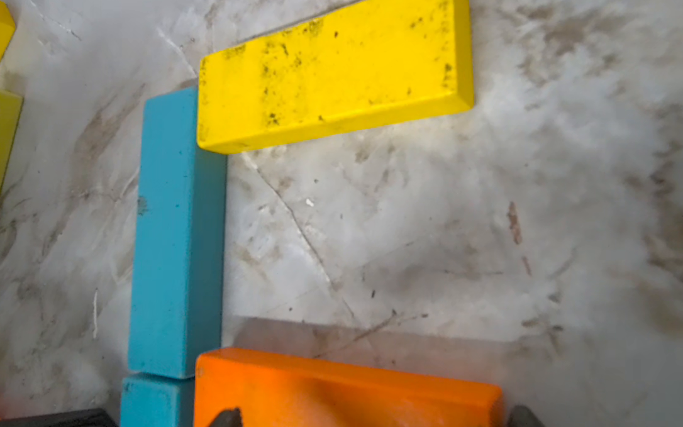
- Checking: how far is point (331, 382) from my camera right now? Measure in mm.
- 107 millimetres
- camera to the yellow block seen at (334, 63) distance pls
Measure in mm.
- 114 millimetres
- Give me the range from the camera to point (553, 72). Measure in mm.
- 96 millimetres
- Are the camera and point (36, 269) separated by more than 100 millimetres? Answer yes or no.
- yes
- What depth does the camera see point (306, 93) at? Measure in mm.
- 118 millimetres
